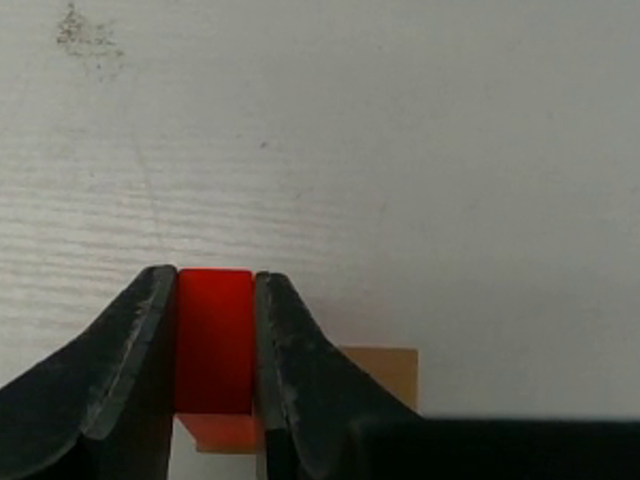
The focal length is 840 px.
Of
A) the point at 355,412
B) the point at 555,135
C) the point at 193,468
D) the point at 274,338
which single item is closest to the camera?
the point at 355,412

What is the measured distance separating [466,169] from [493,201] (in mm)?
11

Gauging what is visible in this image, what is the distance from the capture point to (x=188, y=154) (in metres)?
0.213

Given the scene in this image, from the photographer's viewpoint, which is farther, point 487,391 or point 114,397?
point 487,391

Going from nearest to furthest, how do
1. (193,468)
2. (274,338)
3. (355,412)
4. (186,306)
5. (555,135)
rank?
1. (355,412)
2. (274,338)
3. (186,306)
4. (193,468)
5. (555,135)

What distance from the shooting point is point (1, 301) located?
203 millimetres

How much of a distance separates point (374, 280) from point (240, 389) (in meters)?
0.085

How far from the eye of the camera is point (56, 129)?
0.209 metres

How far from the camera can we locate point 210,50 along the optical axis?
0.710ft

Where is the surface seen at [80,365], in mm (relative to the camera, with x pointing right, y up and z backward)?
(-28, -15, -97)

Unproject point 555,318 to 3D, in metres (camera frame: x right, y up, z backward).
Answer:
(0.060, -0.020, -0.222)

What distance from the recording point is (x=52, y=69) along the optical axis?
0.689 ft

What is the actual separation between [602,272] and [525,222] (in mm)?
24

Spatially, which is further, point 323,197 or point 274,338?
point 323,197

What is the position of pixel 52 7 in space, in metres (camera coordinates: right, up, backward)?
(-0.071, 0.061, -0.212)

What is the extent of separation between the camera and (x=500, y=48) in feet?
0.745

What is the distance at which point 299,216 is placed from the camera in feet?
0.707

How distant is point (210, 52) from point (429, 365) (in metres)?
0.099

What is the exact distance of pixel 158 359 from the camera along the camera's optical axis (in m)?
0.117

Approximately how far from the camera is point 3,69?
0.208 m

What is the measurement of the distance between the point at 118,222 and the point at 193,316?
79 millimetres

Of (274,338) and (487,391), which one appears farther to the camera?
(487,391)

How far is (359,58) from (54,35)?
81mm
